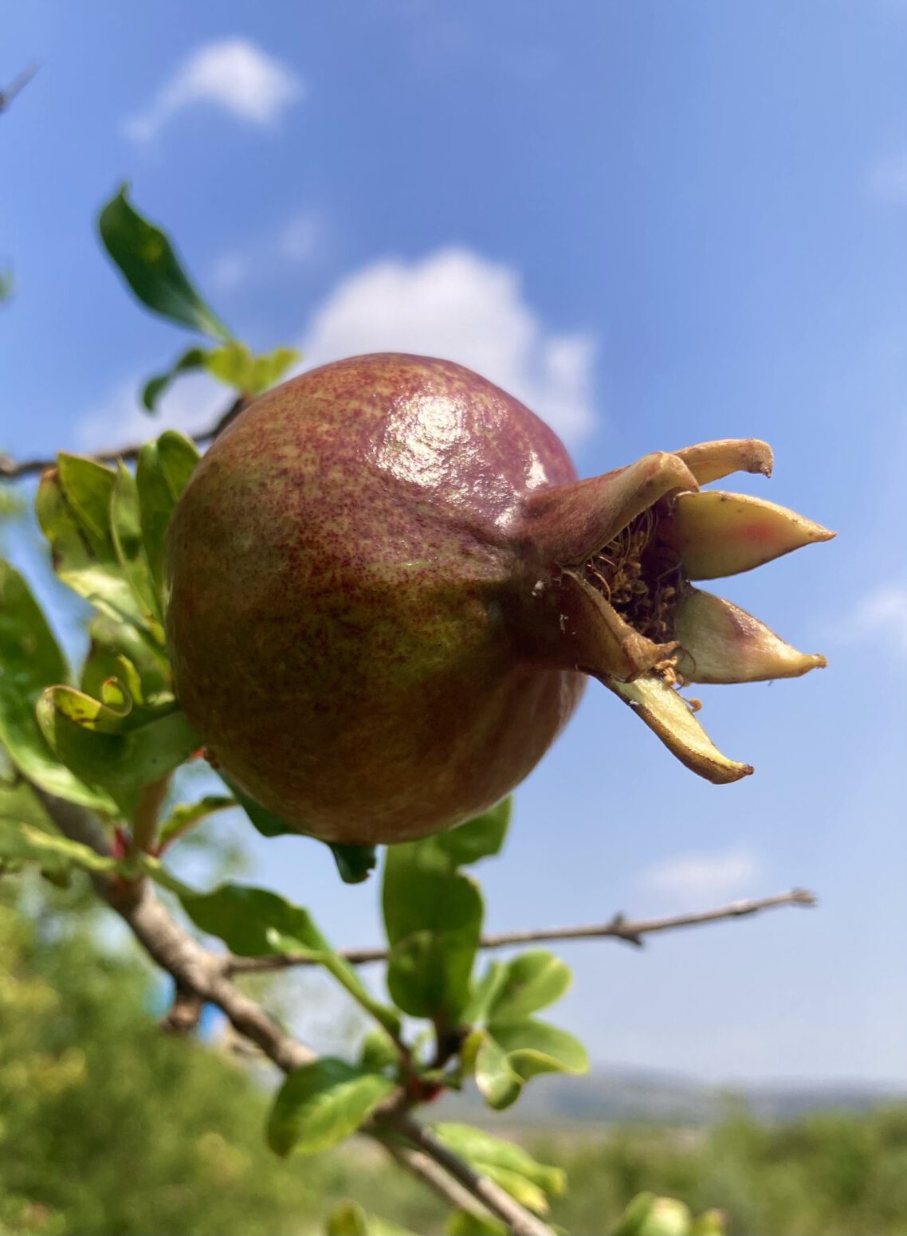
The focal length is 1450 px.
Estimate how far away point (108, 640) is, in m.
0.226
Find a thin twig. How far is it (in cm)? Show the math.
Position in the image: (550, 933)
Opposite edges: (229, 968), (812, 904)
Apparent span = sqrt((812 - 229)^2 + (968 - 904)^2) = 587 px
Physical span ≈ 11.2 cm
Distance from the camera = focal length * physical span / apparent span = 1450 * 11.2 / 587 = 27.7 cm
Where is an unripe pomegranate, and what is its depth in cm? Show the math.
Position in the image: (444, 596)
Opposite edges: (167, 616), (824, 536)
Apparent span = sqrt((824 - 167)^2 + (616 - 536)^2) = 662 px
Physical span ≈ 8.2 cm
Distance from the camera = focal length * physical span / apparent span = 1450 * 8.2 / 662 = 18.0 cm
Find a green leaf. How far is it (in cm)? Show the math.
Position in the image: (276, 935)
Opposite edges: (184, 890), (397, 1016)
Apparent span = sqrt((397 - 184)^2 + (1016 - 890)^2) = 247 px
Physical span ≈ 4.1 cm
Distance from the camera = focal length * physical span / apparent span = 1450 * 4.1 / 247 = 24.1 cm
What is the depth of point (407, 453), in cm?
17.9
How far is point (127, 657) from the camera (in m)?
0.226
